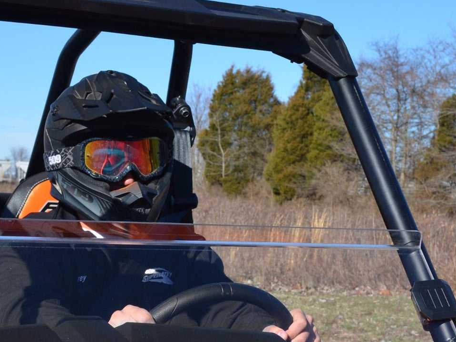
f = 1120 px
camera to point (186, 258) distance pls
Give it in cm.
191.3 centimetres
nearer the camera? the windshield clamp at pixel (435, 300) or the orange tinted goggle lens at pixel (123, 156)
the windshield clamp
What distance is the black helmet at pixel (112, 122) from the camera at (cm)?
244.1 centimetres
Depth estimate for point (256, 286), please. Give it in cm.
200.1 centimetres
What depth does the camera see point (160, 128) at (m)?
2.526 metres
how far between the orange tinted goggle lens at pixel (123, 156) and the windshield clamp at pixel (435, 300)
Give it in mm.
845 millimetres
